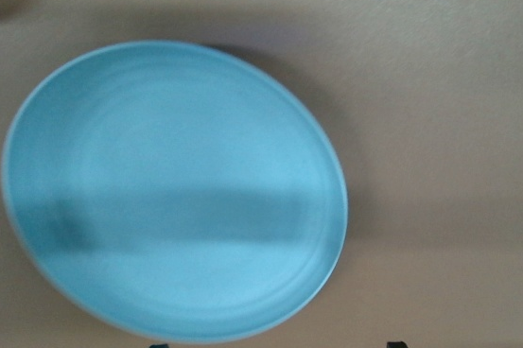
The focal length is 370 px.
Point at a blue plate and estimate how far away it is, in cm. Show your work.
Position in the image: (174, 189)
Opposite edges: (17, 112), (332, 270)
Size in pixels = sqrt((332 - 17)^2 + (270 - 112)^2) = 352 px
Actual size: about 20.6 cm
Distance = focal length * actual size / size in pixels = 370 * 20.6 / 352 = 21.7 cm
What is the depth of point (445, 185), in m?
0.242
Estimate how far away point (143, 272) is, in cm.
26.7
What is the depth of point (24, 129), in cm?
20.6
